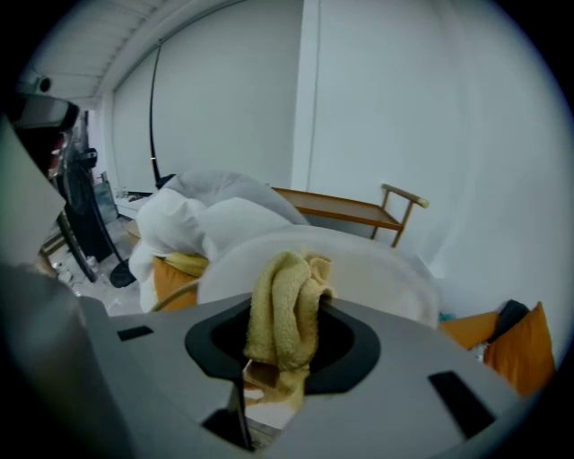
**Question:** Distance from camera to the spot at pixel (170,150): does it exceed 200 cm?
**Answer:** No.

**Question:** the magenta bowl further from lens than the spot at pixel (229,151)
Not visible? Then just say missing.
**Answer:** missing

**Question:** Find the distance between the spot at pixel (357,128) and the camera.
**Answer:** ~59.7 cm.

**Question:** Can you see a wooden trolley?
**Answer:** Yes.

